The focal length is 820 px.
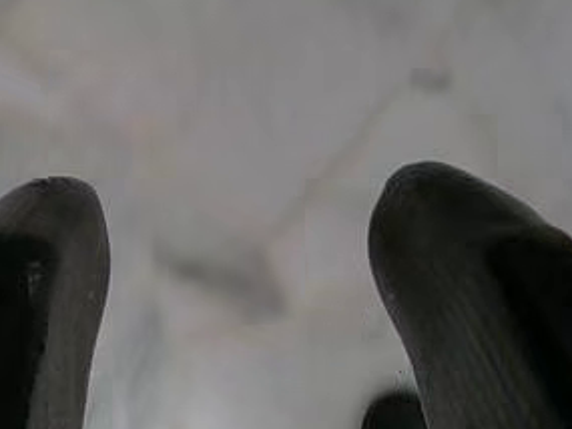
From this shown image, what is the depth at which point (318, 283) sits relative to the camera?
27.45 inches

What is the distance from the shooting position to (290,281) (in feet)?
2.286

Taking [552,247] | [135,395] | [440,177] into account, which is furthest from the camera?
[135,395]

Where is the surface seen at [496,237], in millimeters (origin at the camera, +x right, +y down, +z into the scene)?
(19, 2, 78)

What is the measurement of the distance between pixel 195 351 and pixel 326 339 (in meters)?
0.109

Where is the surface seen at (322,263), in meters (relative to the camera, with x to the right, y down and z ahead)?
(0.029, 0.040, 0.698)

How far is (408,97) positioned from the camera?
707 mm

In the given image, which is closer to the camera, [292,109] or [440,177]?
[440,177]

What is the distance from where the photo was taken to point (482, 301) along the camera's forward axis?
7.5 centimetres

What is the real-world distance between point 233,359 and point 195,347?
0.033 metres

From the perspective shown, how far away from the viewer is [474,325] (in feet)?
0.251

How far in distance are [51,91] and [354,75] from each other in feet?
0.886

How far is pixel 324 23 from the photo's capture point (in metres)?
0.713

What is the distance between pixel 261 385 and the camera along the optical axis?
0.692 metres

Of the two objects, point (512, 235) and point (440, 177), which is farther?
point (440, 177)

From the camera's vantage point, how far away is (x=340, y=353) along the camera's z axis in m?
0.695

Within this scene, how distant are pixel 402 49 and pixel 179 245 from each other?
255 millimetres

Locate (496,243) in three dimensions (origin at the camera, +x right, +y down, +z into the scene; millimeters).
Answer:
(19, 3, 77)

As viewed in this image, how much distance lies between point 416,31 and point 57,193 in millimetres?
659

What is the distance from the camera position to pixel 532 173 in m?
0.705

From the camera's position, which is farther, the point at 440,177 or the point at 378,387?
the point at 378,387

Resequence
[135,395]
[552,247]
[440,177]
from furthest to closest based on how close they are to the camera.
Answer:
[135,395], [440,177], [552,247]

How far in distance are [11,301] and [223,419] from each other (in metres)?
0.647
